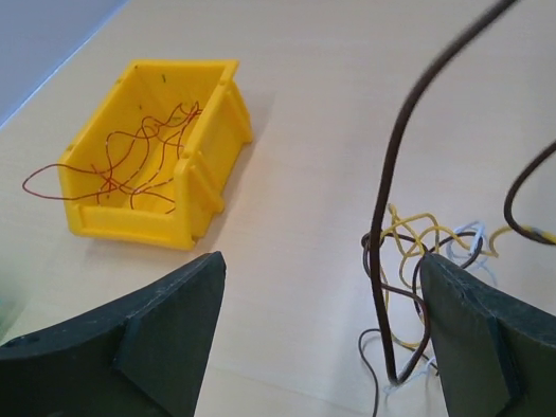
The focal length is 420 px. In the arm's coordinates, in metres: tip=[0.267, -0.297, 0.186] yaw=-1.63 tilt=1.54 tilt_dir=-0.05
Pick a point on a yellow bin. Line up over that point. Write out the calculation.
Yellow bin: pixel (145, 171)
Going straight down, the gripper lands at: (369, 387)
Offset right in the image: about -0.219 m
Offset up in the image: about 0.216 m
Image right, in the arm's axes = (cos(yaw), sin(yaw)) = (cos(-1.63), sin(-1.63)) = (-0.059, -0.998)
Image up, in the arm's axes = (-sin(yaw), cos(yaw)) = (0.998, -0.059)
Move = offset right * image right + offset up * image up = -0.219 * (-0.059, -0.998) + 0.216 * (0.998, -0.059) = (0.228, 0.206) m
New position = tip + move = (0.267, -0.297) + (0.228, 0.206) = (0.495, -0.091) m
Distance to move = sqrt(0.228^2 + 0.206^2) = 0.307 m
Lined up before the move (within 0.02 m)? 0.307 >= 0.02, so no
